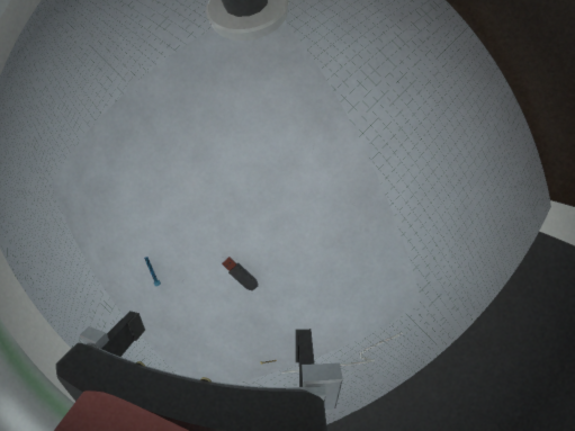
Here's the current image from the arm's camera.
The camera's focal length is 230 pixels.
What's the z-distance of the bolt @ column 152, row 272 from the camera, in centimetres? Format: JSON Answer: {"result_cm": 24.3}
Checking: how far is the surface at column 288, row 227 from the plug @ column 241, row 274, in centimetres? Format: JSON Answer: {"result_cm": 7.3}
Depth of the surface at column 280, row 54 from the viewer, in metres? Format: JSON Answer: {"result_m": 0.196}
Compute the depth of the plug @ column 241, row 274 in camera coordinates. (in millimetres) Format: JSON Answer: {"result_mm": 242}
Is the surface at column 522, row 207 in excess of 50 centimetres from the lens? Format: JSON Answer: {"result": false}
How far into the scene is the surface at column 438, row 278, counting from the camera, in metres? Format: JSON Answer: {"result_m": 0.261}
